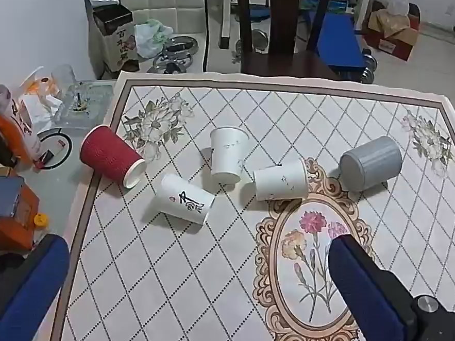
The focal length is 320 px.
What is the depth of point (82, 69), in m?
1.103
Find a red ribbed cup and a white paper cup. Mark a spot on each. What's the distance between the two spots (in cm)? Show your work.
Red ribbed cup: pixel (104, 151), depth: about 55.1 cm
White paper cup: pixel (178, 198), depth: about 50.1 cm
Offset in the image plane: about 15.5 cm
Depth offset = 55.1 - 50.1 = 5.0 cm
Total distance = sqrt(offset in the image plane^2 + depth offset^2) = sqrt(15.5^2 + 5.0^2) = 16.3 cm
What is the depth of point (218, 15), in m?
2.299
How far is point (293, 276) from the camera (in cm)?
46.5
